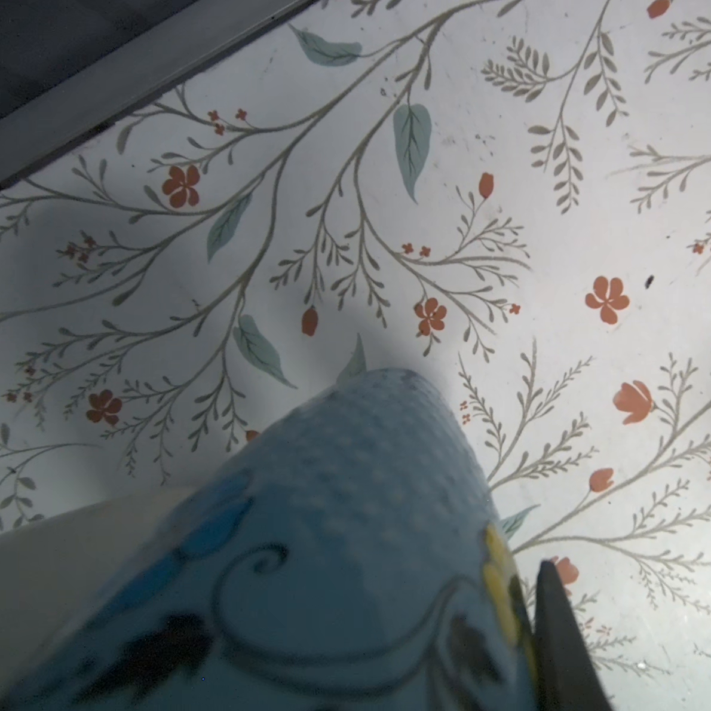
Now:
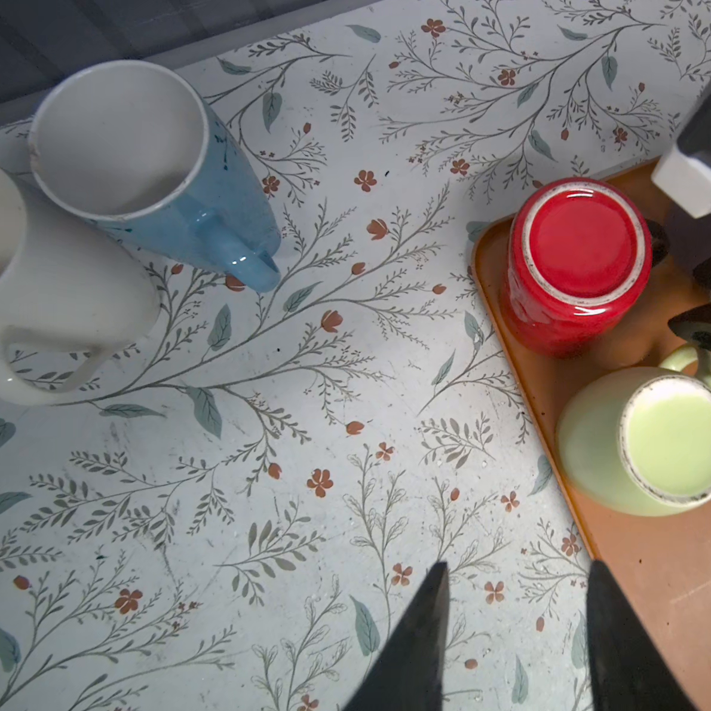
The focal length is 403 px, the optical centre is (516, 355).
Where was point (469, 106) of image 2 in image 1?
out of view
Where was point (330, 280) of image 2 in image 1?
[553, 503]
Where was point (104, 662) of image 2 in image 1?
out of view
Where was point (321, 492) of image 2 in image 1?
out of view
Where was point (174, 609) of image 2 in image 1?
out of view
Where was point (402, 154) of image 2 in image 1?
[679, 236]
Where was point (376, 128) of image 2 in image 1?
[623, 176]
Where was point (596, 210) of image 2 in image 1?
out of view
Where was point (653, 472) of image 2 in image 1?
out of view
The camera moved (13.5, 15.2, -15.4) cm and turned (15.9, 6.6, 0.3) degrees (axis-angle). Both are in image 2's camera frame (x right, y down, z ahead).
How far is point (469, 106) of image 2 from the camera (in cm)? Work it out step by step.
In image 1: out of view, so can't triangulate
Estimated depth ≈ 33.4 cm
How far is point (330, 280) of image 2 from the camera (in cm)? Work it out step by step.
In image 1: (553, 503)
Lens distortion: small, but non-square pixels can throw off triangulation
Estimated depth ≈ 29.8 cm
